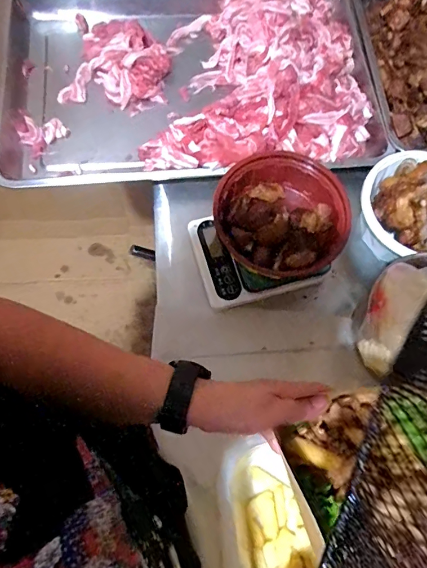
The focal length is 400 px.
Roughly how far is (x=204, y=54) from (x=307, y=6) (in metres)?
0.18

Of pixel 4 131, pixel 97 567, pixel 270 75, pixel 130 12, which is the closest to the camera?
pixel 97 567

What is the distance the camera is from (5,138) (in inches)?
25.04

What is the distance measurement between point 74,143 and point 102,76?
0.12 meters

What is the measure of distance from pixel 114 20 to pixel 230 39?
0.751 feet

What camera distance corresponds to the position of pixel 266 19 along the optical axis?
0.57m

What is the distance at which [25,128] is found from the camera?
640mm

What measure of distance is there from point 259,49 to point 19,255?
4.132 feet

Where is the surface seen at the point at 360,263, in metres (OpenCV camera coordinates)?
(0.213, -0.030, 0.582)

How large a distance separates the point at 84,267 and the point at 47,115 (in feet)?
2.96

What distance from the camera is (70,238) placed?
1.53 m

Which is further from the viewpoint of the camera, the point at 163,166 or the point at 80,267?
the point at 80,267

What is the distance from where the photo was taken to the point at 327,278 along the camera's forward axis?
0.59 metres

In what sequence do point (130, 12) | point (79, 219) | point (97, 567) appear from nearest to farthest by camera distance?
point (97, 567) < point (130, 12) < point (79, 219)

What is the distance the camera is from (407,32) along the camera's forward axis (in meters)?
0.70

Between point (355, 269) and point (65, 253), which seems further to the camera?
point (65, 253)

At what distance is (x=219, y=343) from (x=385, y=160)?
33.9 cm

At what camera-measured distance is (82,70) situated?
661mm

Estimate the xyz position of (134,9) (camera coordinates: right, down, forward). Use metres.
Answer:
(-0.145, -0.502, 0.725)

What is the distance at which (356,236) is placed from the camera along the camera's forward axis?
1.932 feet

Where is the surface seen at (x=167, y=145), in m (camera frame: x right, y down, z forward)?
(-0.068, -0.204, 0.587)

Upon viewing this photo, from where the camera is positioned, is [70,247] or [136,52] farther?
[70,247]

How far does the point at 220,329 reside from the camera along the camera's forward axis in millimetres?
553
